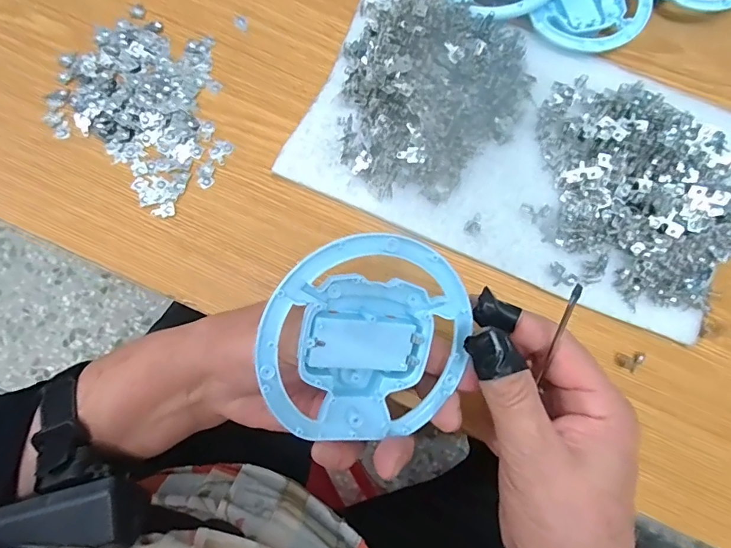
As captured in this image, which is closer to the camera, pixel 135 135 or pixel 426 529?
pixel 135 135

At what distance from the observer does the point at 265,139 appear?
0.328m

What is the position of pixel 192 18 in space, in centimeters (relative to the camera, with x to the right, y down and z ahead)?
(-13.3, -19.5, 34.3)

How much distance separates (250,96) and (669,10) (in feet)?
1.138

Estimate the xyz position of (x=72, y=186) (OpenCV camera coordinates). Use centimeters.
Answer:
(-20.5, -6.1, 31.0)

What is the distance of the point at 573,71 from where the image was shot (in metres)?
0.349

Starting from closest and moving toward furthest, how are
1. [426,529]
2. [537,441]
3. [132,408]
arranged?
[537,441], [132,408], [426,529]

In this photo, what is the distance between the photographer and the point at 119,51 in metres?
0.331

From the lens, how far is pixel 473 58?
1.095 ft

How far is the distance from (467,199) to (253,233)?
15.0cm

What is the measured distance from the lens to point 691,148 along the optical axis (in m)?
0.313

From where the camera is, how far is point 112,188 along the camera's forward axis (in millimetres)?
310

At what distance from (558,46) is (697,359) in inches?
9.60

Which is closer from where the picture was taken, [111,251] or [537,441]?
[537,441]

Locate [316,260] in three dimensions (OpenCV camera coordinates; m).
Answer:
(-0.021, -0.006, 0.195)

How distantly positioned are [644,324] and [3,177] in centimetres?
45.8

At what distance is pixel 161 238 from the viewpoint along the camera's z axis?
30.8 centimetres

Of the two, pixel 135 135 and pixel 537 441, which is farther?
pixel 135 135

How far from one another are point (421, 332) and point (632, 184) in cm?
19.6

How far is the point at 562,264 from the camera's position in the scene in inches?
12.39

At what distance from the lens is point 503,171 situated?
327mm

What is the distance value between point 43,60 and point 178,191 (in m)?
0.160

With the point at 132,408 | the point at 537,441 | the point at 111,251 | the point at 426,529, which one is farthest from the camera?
the point at 426,529
